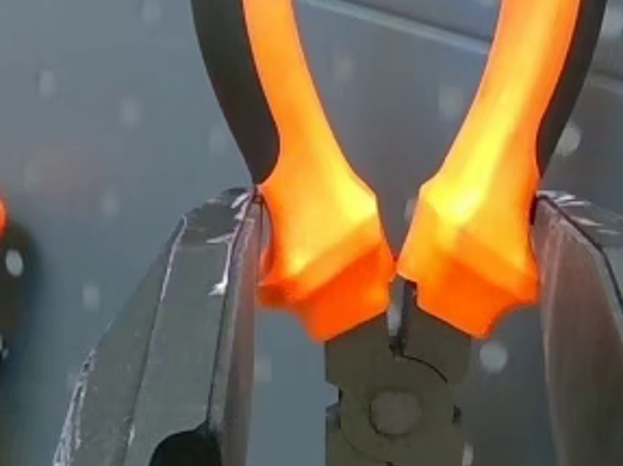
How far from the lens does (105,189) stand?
22.0cm

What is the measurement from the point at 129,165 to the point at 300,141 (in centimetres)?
11.2

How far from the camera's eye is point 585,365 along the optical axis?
0.095 metres

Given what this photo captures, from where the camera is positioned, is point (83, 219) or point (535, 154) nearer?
point (535, 154)

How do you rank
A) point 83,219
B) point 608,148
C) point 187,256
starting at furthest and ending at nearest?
point 83,219
point 608,148
point 187,256

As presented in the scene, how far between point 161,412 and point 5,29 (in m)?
0.173

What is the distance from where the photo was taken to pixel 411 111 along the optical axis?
18.7cm

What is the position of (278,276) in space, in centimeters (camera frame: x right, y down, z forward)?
(-0.4, 0.6, 11.6)

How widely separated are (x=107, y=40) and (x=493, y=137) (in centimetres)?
12.6

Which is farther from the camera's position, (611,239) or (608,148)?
(608,148)

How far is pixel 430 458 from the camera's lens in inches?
5.07

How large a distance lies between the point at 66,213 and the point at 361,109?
0.085 metres

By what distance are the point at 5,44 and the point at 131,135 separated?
0.043 meters

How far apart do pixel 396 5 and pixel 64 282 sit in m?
0.114

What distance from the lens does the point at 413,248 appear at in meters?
0.120

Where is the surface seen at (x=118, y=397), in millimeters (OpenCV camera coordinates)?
(-17, 14, 78)

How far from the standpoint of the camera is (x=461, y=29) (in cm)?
17.9

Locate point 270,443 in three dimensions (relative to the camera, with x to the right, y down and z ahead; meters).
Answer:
(-0.010, 0.051, 0.215)

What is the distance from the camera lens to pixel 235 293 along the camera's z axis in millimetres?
91

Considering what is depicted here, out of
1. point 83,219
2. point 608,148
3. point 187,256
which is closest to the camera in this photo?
point 187,256

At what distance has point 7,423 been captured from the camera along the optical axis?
0.814ft

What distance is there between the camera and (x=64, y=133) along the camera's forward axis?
220mm

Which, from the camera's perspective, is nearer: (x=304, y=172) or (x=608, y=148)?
(x=304, y=172)
